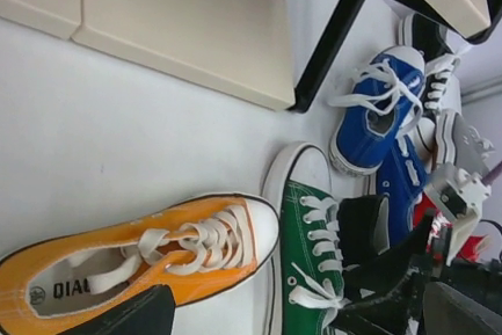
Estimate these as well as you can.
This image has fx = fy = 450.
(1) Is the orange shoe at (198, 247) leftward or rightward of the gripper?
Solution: left
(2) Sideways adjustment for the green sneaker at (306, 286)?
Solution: 1.0 centimeters to the right
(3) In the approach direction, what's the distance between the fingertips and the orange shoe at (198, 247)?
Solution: 11.9 centimeters
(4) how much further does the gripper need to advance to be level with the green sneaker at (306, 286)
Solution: 15.8 centimeters
